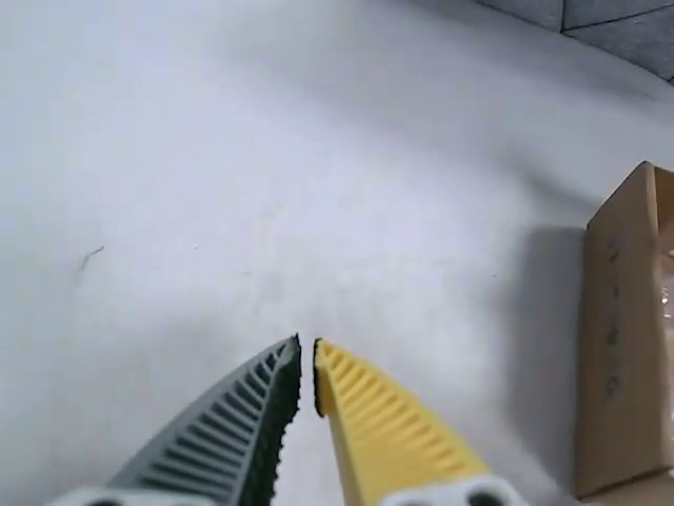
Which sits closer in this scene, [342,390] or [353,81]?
[342,390]

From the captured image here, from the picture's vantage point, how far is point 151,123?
0.289m

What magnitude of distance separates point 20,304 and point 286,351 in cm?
15.3

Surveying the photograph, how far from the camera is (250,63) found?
1.125 ft

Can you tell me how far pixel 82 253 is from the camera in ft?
0.754

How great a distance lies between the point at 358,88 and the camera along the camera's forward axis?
0.345 metres

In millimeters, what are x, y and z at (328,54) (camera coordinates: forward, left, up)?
(363, 8, 152)

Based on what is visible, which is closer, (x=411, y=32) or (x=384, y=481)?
(x=384, y=481)

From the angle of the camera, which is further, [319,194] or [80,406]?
[319,194]

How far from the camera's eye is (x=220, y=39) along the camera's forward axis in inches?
13.85

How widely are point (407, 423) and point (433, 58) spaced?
0.341m

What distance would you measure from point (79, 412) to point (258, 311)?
8.3 cm

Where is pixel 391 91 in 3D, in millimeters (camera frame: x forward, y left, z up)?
(348, -38, 119)

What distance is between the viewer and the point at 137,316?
0.220 m

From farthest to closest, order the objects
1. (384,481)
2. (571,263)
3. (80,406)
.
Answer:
(571,263), (80,406), (384,481)

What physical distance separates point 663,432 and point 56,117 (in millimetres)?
332

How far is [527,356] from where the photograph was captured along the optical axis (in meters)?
0.233

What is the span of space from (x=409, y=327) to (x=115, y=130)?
202 mm

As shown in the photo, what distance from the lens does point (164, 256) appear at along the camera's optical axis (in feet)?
0.791

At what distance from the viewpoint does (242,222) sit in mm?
260

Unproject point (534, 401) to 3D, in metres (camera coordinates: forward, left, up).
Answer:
(0.221, -0.091, -0.068)

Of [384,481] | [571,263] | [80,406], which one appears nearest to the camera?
[384,481]

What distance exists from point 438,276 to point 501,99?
17.9 cm
